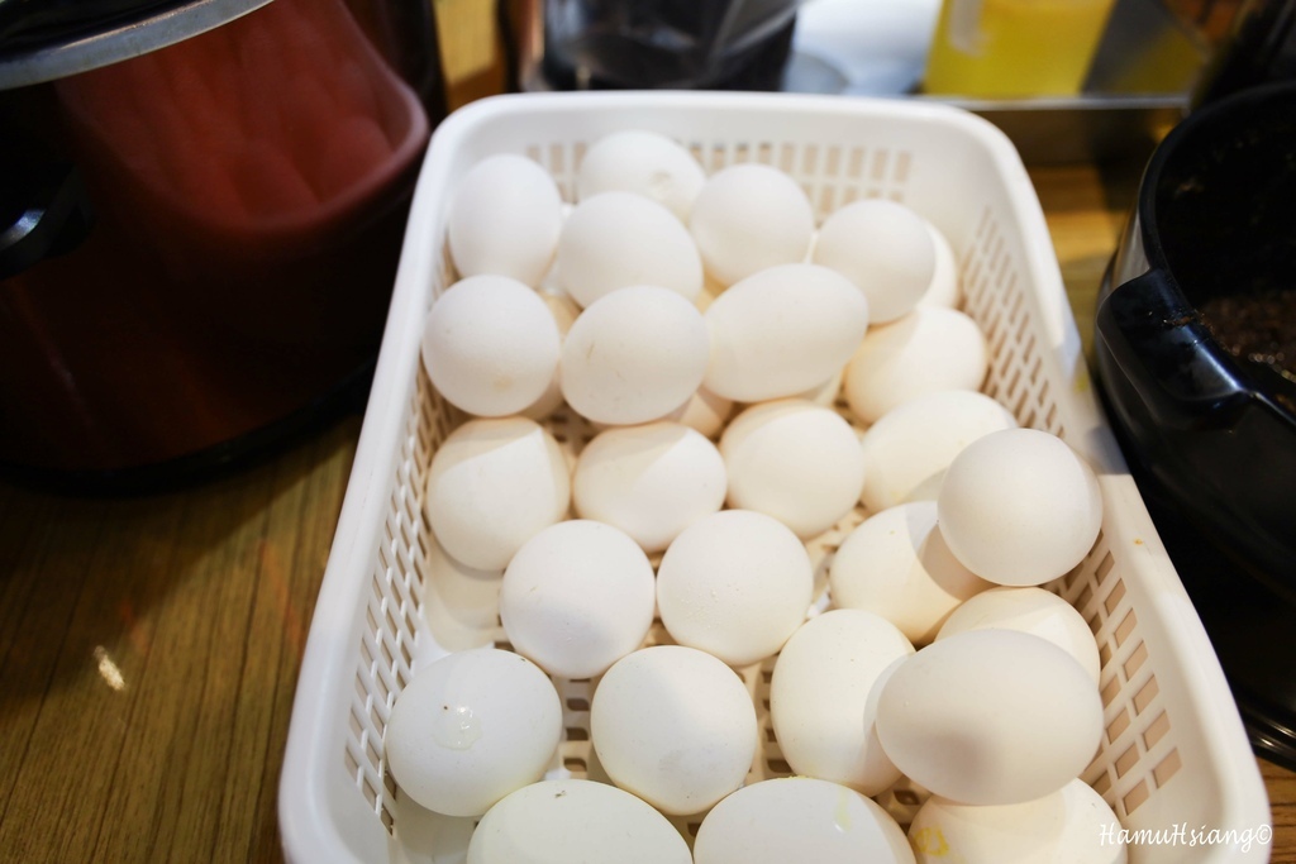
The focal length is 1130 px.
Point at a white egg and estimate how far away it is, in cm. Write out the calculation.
Position in the image: (989, 717)
Opposite edges: (877, 715), (1100, 717)
Size in the image = sqrt((1100 - 877)^2 + (717 - 715)^2) = 223 px
Physical size ≈ 5.6 cm
Depth = focal length * physical size / size in the image = 1130 * 5.6 / 223 = 28.4 cm
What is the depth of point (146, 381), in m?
0.372
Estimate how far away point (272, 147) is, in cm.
36.2
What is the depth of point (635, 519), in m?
0.369
